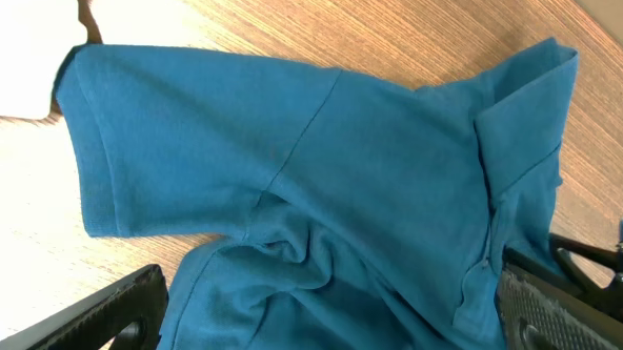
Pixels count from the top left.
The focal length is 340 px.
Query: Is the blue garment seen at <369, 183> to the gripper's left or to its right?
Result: right
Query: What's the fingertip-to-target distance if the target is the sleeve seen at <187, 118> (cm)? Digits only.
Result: 18.7
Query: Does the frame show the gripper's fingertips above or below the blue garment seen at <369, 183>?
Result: below
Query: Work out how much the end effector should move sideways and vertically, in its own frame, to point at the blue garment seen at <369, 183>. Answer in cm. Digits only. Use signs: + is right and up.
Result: (3.0, -7.0)
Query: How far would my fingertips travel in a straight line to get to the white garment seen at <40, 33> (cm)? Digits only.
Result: 26.0
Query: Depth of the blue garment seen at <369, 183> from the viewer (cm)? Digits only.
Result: 28.5
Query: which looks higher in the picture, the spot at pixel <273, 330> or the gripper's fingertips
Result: the gripper's fingertips
